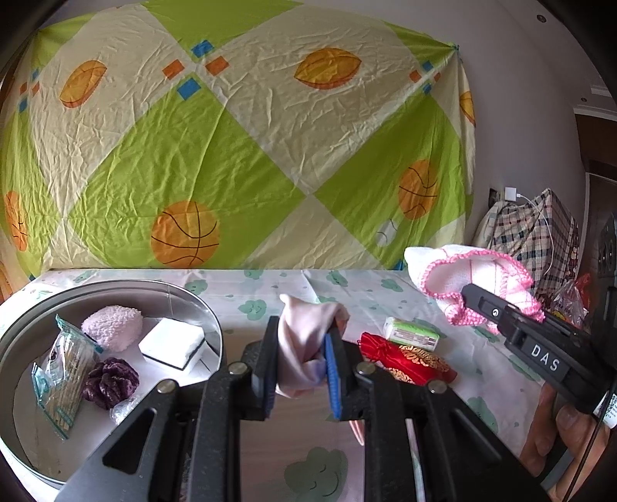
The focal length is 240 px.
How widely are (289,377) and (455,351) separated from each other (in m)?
0.293

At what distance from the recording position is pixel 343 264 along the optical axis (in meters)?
0.558

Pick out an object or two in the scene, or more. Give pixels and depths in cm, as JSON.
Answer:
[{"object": "table", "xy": [270, 286], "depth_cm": 44.1}, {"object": "round tin", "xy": [116, 288], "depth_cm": 24.1}, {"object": "pale pink cloth", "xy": [299, 348], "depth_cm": 9.9}]

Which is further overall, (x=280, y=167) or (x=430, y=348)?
(x=280, y=167)

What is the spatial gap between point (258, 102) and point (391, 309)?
1.479 ft

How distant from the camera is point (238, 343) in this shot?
0.272 metres

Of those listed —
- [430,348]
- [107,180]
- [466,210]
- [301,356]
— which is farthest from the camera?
[466,210]

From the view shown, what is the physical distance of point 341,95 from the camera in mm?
396

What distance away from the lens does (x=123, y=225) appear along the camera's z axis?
37.4 cm

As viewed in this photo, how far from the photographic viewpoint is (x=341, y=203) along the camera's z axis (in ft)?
1.650

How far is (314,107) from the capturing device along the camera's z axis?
394mm

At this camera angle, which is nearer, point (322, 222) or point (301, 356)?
point (301, 356)

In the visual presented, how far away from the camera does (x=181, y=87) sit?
1.015 ft

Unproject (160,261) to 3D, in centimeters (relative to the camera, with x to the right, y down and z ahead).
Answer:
(-29.6, -0.6, 43.2)

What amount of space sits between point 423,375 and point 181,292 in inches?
10.61

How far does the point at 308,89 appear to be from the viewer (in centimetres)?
37.7

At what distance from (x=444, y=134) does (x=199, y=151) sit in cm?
61.0

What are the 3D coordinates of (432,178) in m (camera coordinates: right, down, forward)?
(0.345, -0.225, 0.526)
